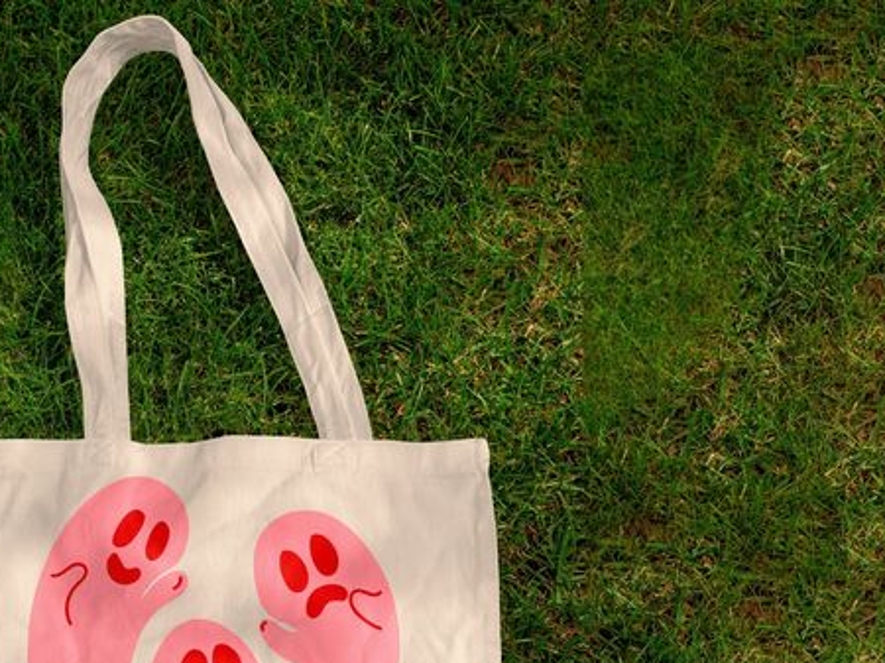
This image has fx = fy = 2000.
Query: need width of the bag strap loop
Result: 0.5 feet
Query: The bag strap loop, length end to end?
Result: 1.0 feet
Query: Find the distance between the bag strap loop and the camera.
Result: 4.4 feet
